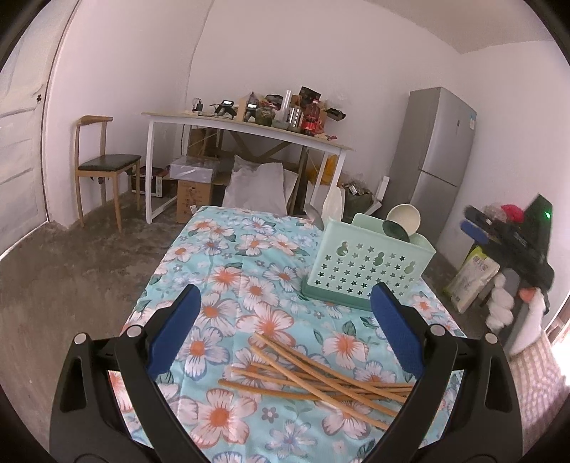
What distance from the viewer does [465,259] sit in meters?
1.241

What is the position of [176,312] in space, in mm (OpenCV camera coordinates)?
(-47, 37, 80)

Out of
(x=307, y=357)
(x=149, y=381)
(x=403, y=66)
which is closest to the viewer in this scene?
(x=149, y=381)

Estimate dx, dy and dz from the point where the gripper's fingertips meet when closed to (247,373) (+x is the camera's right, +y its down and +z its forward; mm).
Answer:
(-42, 121, 62)

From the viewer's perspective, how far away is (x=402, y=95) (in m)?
1.907

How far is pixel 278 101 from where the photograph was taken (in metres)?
1.899

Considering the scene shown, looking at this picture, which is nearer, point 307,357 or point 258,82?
point 307,357

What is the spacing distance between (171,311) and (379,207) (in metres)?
2.540

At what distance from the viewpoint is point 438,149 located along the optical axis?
159.7 cm

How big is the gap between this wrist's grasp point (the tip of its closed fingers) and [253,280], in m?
0.197

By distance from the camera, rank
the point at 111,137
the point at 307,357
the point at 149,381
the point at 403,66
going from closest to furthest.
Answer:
the point at 149,381 → the point at 307,357 → the point at 111,137 → the point at 403,66

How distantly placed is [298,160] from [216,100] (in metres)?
1.139

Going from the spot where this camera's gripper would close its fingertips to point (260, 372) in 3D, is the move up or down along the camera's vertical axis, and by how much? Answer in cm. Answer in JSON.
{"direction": "down", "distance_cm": 12.4}

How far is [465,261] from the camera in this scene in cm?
121.0

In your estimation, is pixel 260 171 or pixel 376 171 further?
pixel 376 171

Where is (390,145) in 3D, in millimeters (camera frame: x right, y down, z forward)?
(1178, -926, 2166)

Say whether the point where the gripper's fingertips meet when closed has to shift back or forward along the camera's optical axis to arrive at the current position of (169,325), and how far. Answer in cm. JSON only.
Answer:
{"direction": "back", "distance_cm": 5.8}

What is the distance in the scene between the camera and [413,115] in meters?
1.833

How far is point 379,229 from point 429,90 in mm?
2192

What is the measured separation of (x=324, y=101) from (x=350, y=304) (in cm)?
212.0

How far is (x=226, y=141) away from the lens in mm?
2095

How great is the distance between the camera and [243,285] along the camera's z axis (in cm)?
30.3

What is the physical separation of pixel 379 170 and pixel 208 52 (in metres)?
2.419

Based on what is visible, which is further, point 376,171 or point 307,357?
point 376,171

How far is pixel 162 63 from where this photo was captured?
4.541 ft

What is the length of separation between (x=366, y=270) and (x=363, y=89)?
7.670 feet

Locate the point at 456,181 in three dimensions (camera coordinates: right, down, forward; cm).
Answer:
(175.4, -46.3, 171.6)
